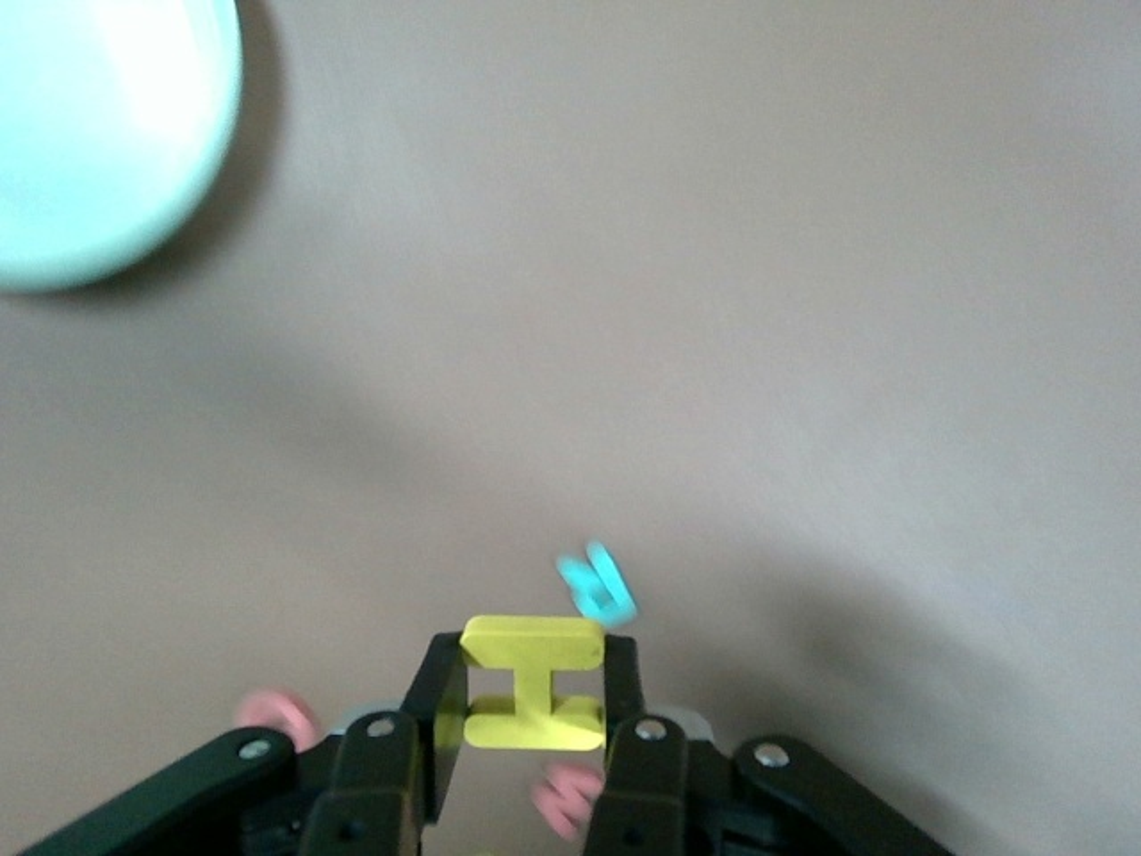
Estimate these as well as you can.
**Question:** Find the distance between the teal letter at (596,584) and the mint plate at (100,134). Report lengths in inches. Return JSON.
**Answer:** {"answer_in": 12}

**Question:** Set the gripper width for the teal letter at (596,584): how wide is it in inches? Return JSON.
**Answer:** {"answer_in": 1}

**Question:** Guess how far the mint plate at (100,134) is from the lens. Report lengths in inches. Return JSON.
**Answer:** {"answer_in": 12}

